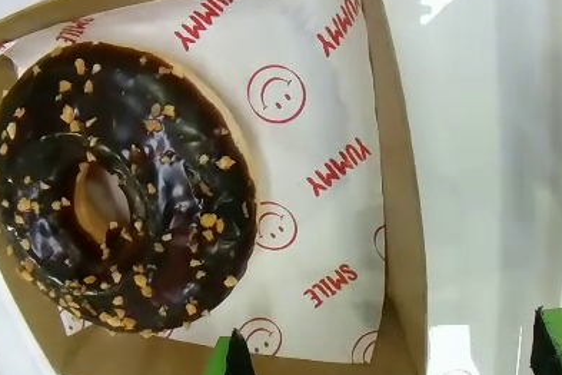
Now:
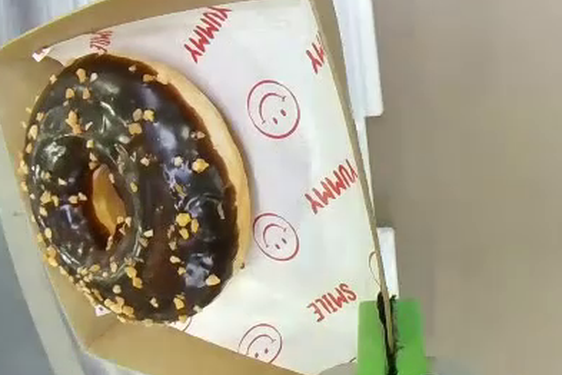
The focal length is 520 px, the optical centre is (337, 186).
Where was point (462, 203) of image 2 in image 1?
out of view
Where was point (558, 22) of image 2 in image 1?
out of view
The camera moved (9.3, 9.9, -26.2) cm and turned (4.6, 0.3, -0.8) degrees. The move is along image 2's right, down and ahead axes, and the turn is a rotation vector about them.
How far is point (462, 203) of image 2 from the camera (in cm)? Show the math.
Same point in image 1: out of view, so can't triangulate
Depth ≈ 45.8 cm
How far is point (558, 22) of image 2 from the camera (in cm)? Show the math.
Same point in image 1: out of view, so can't triangulate
Depth ≈ 40.9 cm
